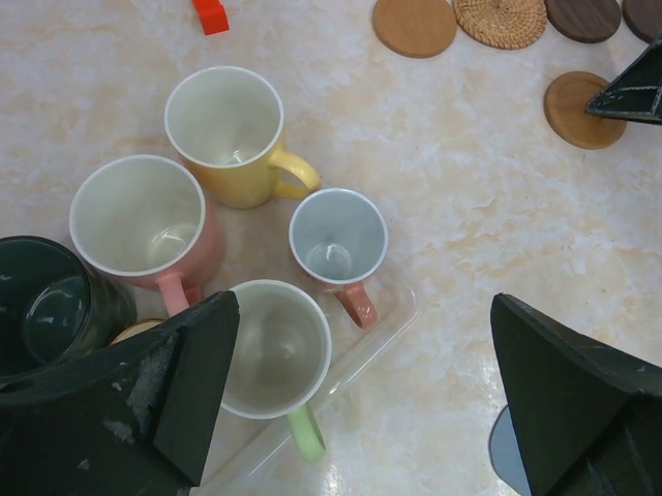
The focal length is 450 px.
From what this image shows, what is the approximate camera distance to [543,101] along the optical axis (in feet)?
1.477

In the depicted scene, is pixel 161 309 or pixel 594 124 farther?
pixel 594 124

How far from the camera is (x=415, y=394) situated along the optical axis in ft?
1.193

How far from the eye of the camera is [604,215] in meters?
0.417

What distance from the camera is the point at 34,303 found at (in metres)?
0.356

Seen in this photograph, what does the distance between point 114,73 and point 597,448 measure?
0.481 metres

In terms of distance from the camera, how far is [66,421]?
0.220 ft

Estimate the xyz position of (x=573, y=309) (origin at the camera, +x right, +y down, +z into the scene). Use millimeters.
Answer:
(220, 56, 389)

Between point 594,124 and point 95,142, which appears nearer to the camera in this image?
point 95,142

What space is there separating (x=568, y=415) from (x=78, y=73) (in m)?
0.489

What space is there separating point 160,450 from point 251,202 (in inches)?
11.87

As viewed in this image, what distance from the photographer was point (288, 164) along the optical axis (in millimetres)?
313

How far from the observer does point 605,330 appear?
1.265 ft

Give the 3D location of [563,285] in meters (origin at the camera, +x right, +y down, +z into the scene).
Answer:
(0.213, 0.035, 0.395)

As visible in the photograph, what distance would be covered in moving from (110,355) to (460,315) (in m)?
0.332

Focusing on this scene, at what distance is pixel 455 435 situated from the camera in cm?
35.5

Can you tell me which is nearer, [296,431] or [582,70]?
[296,431]

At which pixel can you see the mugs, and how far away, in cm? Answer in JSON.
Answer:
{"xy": [226, 129], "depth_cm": 38.4}
